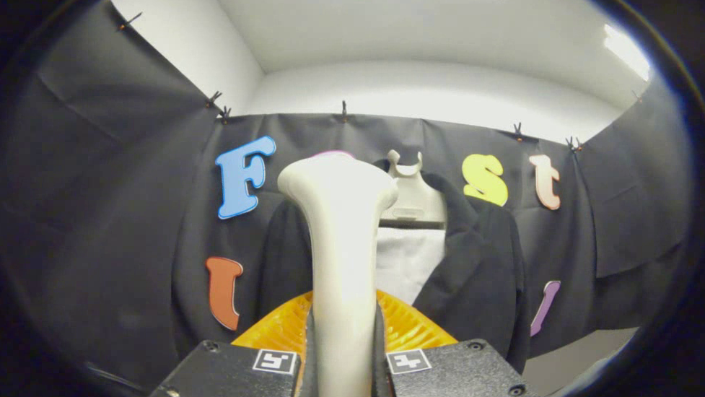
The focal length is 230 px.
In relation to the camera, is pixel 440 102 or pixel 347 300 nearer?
pixel 347 300

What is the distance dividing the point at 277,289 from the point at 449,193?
11.52 inches

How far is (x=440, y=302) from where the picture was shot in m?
0.234

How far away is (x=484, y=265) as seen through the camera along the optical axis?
0.262 meters

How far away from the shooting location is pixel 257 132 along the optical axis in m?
0.870

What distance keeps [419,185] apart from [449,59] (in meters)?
1.679

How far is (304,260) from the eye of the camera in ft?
0.923

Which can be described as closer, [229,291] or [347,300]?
[347,300]

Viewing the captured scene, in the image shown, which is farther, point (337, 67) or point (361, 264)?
point (337, 67)

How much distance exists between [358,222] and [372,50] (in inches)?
72.66

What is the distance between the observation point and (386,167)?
37.4cm

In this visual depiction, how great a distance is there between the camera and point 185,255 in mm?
595

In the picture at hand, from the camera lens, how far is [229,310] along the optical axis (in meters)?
0.579

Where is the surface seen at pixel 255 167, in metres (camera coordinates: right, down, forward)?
(-0.346, -0.126, 0.778)

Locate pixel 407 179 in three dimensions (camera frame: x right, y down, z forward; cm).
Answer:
(8.7, -3.5, 36.3)

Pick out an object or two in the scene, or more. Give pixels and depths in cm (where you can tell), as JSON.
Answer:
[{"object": "white shirt", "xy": [407, 263], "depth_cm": 28.5}, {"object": "light hanger", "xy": [410, 202]}, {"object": "garment steamer", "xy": [340, 252], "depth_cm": 12.0}, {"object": "dark jacket", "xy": [483, 273], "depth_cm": 25.8}]

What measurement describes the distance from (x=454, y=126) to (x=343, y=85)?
87.3 cm

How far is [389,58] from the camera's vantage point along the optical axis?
147.5 cm
